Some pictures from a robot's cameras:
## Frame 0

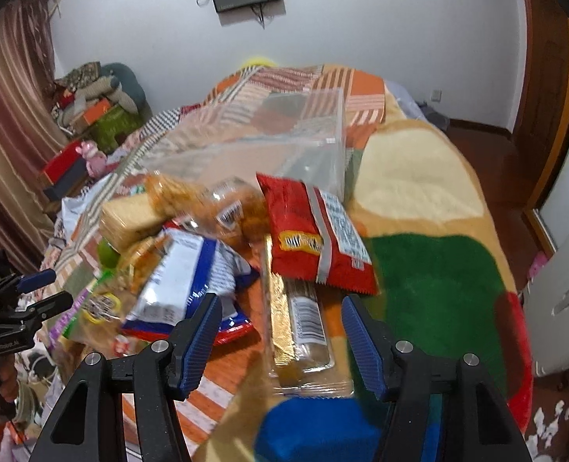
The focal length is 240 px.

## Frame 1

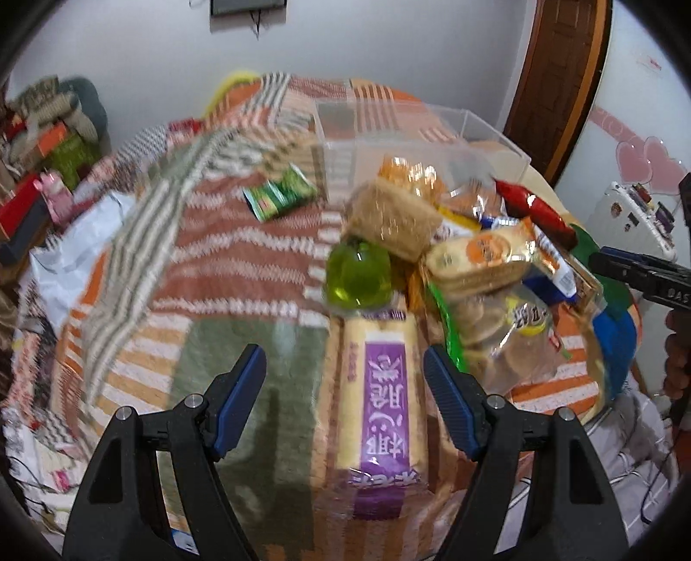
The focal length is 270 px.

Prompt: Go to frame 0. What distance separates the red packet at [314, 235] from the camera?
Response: About 6.3 in

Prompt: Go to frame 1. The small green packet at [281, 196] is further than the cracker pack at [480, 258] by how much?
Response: About 3.8 in

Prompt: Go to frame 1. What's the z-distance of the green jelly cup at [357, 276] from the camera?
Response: About 6.7 in

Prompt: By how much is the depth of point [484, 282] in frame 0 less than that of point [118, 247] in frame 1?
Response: 3.0 in

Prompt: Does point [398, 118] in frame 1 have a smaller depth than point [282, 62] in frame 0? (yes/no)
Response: Yes

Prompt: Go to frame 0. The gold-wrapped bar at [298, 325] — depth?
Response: About 5.3 in

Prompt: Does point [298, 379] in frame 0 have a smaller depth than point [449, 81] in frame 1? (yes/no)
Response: Yes

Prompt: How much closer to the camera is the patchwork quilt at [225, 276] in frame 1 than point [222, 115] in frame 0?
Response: 6.5 in

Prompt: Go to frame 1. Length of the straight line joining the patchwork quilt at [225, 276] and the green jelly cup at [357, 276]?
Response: About 4.1 in

